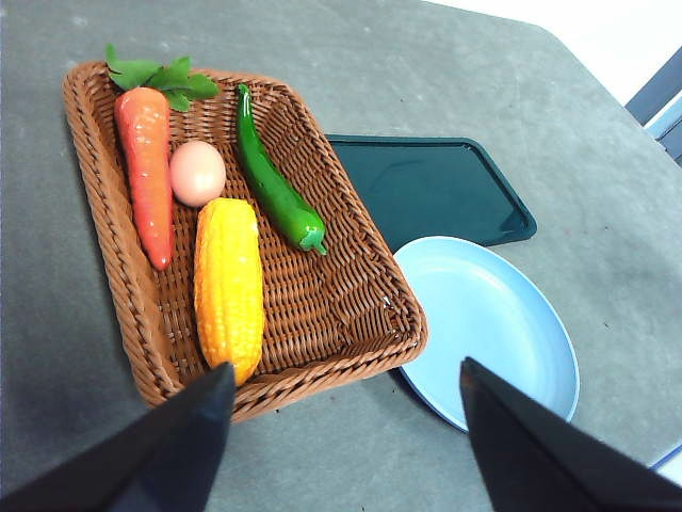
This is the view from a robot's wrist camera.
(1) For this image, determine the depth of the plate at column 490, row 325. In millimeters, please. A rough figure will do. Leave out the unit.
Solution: 463
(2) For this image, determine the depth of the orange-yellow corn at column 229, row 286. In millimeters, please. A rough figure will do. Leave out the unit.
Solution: 312
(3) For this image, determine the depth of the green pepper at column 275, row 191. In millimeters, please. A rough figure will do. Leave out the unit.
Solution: 404
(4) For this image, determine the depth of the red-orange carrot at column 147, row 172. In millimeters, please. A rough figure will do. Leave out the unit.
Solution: 350
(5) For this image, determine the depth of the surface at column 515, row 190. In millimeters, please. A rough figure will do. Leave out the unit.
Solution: 634
